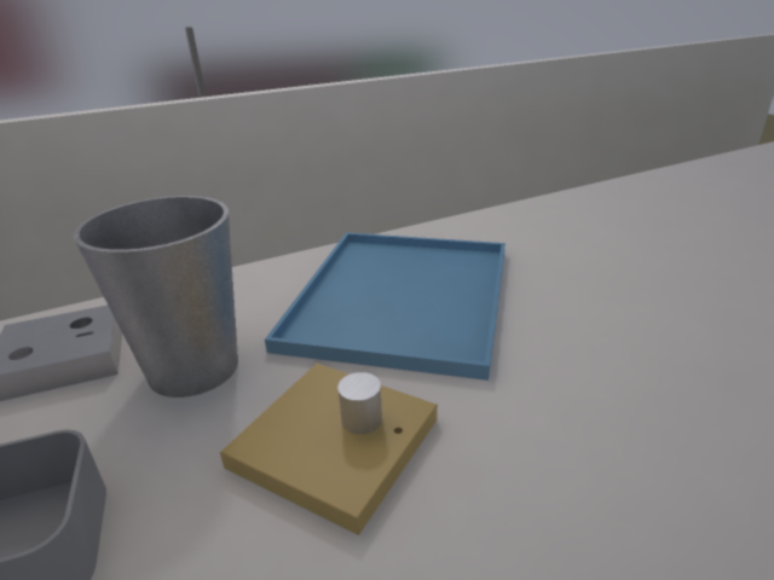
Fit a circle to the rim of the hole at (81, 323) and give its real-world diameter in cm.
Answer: 1.6 centimeters.
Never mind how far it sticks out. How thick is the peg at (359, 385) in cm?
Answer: 2.4 centimeters.
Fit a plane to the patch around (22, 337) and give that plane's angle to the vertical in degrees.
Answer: 90°.
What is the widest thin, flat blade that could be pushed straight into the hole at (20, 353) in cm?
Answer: 1.5 centimeters.
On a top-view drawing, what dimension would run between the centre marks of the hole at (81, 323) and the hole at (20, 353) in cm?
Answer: 4.4 centimeters.
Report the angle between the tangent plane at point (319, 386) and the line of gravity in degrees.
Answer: 90°.
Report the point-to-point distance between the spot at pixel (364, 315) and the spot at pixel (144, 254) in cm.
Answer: 18.6 centimeters.
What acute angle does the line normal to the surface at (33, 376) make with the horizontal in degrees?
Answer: 0°.
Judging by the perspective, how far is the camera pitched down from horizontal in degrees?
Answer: 30°.
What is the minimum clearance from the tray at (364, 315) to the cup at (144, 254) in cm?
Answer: 1.9 centimeters.
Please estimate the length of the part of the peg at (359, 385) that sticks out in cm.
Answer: 2.6 centimeters.
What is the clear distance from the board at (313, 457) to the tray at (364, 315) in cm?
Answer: 1.9 centimeters.
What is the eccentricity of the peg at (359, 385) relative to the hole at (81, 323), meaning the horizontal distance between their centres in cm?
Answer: 24.1 centimeters.
